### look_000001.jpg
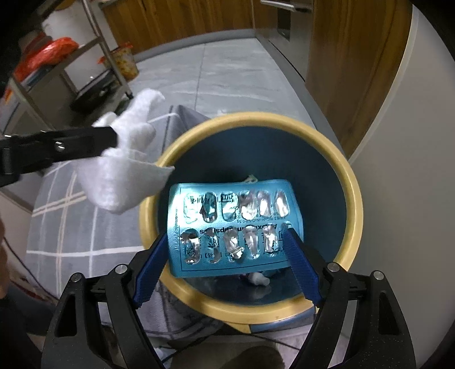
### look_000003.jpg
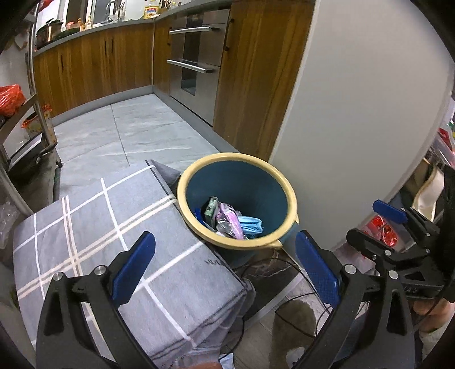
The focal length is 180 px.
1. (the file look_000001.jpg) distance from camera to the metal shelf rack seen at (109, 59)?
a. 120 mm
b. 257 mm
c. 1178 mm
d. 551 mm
d. 551 mm
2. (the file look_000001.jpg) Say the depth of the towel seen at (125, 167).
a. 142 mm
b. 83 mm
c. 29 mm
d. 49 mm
b. 83 mm
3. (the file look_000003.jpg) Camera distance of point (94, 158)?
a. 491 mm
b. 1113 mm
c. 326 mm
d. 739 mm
d. 739 mm
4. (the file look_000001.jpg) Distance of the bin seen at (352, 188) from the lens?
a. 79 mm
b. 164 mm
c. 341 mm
b. 164 mm
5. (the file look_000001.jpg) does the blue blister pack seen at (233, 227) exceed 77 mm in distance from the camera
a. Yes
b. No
a. Yes
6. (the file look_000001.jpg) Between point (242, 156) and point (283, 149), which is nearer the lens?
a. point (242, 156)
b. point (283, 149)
b. point (283, 149)
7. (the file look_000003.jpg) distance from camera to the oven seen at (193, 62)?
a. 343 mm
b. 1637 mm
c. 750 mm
c. 750 mm
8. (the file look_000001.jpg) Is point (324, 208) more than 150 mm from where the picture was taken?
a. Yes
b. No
a. Yes
